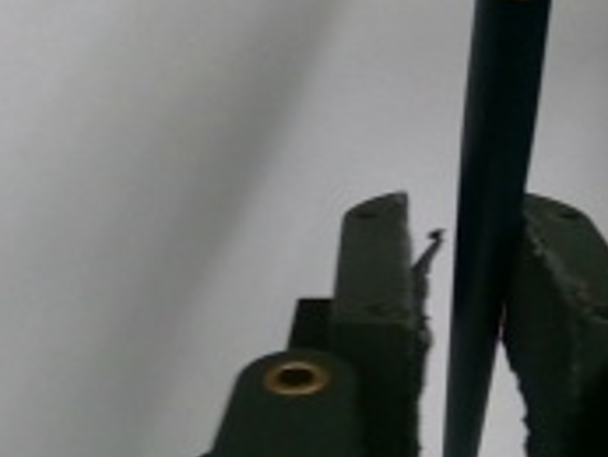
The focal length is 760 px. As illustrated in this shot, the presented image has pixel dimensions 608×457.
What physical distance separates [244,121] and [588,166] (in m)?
0.117

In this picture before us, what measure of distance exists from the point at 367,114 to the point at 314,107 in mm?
18

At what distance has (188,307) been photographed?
0.748 ft

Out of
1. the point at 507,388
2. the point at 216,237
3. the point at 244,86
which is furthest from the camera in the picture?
the point at 244,86

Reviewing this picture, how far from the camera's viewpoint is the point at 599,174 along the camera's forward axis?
9.71 inches

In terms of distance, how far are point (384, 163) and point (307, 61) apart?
0.166 ft

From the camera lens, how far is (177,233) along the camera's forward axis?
240 millimetres

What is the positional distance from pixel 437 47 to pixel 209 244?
4.41 inches

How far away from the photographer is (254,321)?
0.739 ft

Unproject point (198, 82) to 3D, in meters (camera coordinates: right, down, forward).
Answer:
(-0.036, -0.051, 0.269)

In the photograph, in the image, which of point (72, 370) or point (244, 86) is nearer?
point (72, 370)

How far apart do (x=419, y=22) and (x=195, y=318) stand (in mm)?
139

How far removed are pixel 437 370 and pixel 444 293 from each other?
0.024 meters

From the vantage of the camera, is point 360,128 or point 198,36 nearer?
point 360,128

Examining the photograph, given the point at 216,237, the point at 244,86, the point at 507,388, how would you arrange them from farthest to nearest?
the point at 244,86 > the point at 216,237 > the point at 507,388

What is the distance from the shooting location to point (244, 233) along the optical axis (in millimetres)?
239

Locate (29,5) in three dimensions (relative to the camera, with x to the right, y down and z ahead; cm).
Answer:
(-9.9, -8.2, 28.9)

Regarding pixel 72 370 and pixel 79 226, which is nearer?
pixel 72 370

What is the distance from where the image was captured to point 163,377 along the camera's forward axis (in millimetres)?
218

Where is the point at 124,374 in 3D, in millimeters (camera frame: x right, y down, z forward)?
(-49, 40, 219)

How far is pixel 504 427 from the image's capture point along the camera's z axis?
207mm

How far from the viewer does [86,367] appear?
22.0 cm

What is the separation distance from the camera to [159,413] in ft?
0.699
